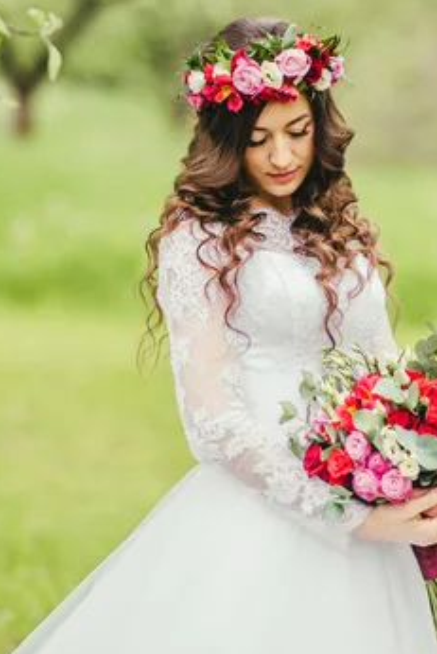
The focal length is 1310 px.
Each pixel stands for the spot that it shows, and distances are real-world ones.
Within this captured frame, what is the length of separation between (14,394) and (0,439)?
46.4 inches

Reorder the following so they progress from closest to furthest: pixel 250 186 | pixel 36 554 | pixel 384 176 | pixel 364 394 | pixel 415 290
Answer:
1. pixel 364 394
2. pixel 250 186
3. pixel 36 554
4. pixel 415 290
5. pixel 384 176

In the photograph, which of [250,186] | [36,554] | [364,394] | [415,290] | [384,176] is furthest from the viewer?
[384,176]

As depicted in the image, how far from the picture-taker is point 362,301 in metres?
3.82

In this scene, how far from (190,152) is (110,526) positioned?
487 cm

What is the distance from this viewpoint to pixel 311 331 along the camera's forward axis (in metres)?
3.72

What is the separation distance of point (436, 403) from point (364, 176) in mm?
15026

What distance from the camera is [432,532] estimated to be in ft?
10.8

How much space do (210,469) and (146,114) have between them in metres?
23.2

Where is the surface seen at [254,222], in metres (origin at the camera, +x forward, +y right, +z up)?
(3.76, 0.10, 0.30)

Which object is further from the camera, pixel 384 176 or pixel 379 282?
pixel 384 176

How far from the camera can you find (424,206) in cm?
1610

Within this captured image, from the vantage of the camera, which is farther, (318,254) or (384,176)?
(384,176)

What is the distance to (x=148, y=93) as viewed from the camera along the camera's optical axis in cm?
2464

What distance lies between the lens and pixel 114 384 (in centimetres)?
1181

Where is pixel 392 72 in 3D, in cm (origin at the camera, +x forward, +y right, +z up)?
(2219, 297, 435)

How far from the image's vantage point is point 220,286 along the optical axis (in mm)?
3580

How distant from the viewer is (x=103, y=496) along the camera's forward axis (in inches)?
359

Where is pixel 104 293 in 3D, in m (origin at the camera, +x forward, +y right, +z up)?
(14.80, -1.27, 0.37)

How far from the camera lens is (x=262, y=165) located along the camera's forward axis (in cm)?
374

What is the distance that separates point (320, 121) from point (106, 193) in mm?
12821

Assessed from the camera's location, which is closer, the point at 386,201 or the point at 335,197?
the point at 335,197

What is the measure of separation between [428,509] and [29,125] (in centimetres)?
2019
